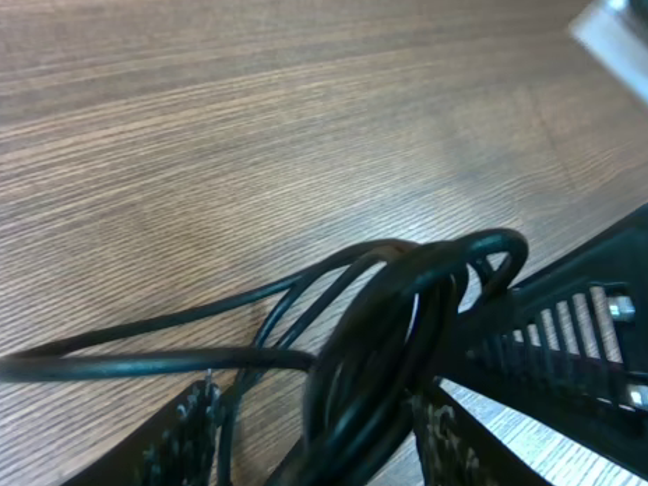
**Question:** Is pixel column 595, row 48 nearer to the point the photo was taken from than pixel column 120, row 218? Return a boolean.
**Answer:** true

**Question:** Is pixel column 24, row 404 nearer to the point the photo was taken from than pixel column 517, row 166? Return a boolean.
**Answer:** true

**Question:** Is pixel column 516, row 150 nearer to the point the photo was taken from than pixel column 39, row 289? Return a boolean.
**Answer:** false

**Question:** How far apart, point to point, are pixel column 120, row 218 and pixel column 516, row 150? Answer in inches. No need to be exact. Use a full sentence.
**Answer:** A straight line from pixel column 120, row 218 to pixel column 516, row 150 would be 11 inches long.

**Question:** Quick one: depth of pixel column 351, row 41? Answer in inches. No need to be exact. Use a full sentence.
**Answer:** From the look of it, pixel column 351, row 41 is 12 inches from the camera.

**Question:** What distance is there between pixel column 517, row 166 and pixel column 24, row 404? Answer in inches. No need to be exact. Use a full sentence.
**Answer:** The distance of pixel column 517, row 166 from pixel column 24, row 404 is about 13 inches.

